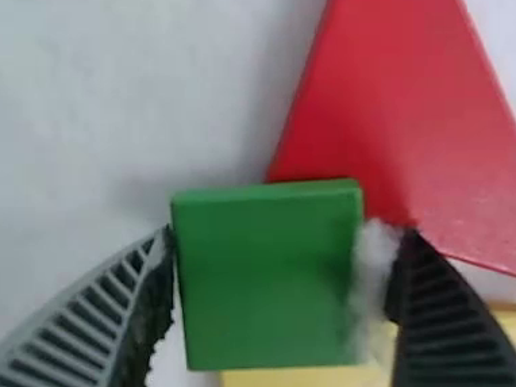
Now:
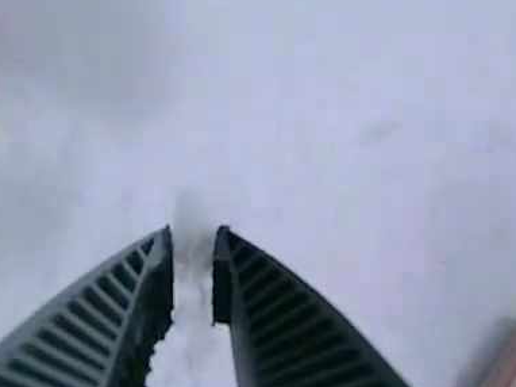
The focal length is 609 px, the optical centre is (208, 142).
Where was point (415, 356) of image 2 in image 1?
out of view
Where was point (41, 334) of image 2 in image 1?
on the gripper
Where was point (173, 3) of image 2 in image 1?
out of view
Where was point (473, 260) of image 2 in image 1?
out of view
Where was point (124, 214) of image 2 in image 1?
out of view
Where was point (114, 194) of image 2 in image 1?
out of view
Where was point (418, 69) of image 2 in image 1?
out of view
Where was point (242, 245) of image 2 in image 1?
on the gripper
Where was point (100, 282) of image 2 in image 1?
on the gripper
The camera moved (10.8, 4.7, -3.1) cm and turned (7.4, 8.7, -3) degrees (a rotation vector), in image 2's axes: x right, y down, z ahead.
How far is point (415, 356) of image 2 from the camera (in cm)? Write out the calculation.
In image 1: out of view, so can't triangulate
Estimated depth ≈ 17.3 cm
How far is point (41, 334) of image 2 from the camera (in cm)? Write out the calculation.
In image 1: it moves with the camera, so can't triangulate
Estimated depth ≈ 9.6 cm
